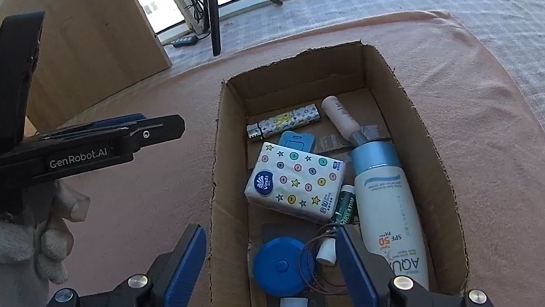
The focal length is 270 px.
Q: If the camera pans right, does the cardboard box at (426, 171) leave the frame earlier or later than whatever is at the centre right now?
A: Later.
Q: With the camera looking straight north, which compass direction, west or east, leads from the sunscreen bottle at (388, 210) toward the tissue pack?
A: West.
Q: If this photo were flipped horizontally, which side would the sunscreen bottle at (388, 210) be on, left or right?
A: Left.
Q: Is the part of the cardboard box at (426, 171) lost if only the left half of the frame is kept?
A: Yes.
